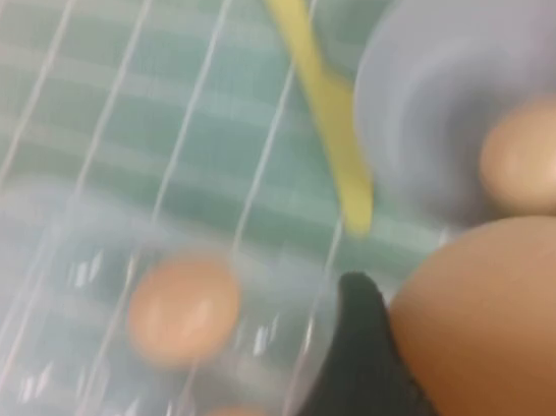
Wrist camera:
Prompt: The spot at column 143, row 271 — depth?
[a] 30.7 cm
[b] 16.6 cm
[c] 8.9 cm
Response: a

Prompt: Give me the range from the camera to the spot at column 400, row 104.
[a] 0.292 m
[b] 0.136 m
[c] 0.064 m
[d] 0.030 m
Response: a

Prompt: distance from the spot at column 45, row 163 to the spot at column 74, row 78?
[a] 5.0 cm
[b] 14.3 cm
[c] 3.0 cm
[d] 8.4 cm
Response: a

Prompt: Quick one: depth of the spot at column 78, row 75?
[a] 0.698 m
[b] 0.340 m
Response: b

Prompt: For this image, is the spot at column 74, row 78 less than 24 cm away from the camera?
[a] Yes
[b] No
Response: b

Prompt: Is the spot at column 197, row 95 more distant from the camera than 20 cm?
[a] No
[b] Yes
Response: b

